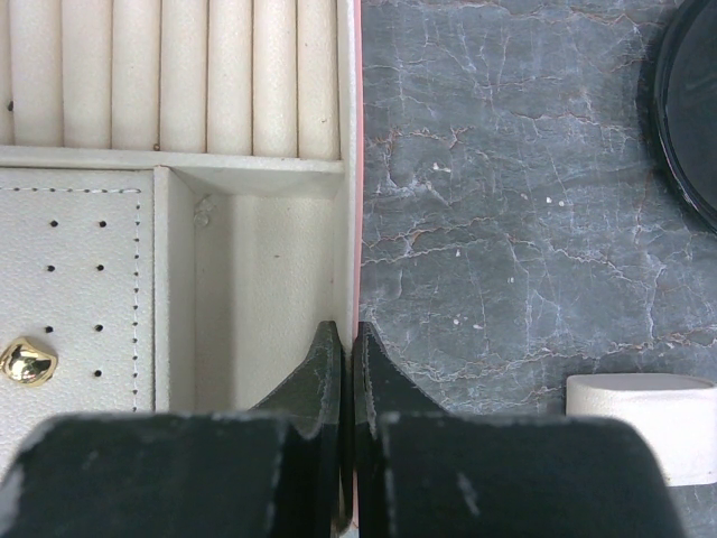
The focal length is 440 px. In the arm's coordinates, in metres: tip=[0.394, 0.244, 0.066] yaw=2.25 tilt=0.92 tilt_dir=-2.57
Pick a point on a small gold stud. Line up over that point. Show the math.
Small gold stud: at (26, 364)
Going straight down, the gripper lands at: (335, 320)
Gap right in the picture ~ -0.088 m
Gap up in the picture ~ -0.005 m
Picture right, in the arm's axes = (cos(yaw), sin(yaw)) = (cos(2.25), sin(2.25)) = (-0.628, 0.778)
Picture up, in the arm's axes = (-sin(yaw), cos(yaw)) = (-0.778, -0.628)
Move = gap right * picture right + gap up * picture up = -0.088 * (-0.628, 0.778) + (-0.005) * (-0.778, -0.628) = (0.059, -0.065) m
Goal = tip + move = (0.394, 0.244) + (0.059, -0.065) = (0.453, 0.179) m
Distance to move = sqrt(0.059**2 + (-0.065)**2) = 0.088 m
Already lined up (within 0.02 m)? 0.088 >= 0.02, so no
